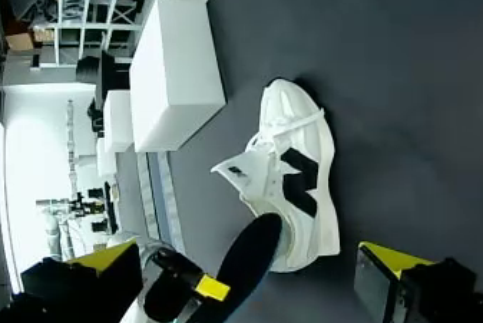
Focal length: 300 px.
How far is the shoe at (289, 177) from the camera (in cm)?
43.8
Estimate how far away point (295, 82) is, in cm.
48.4
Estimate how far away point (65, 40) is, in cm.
414.2
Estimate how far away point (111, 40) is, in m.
4.414
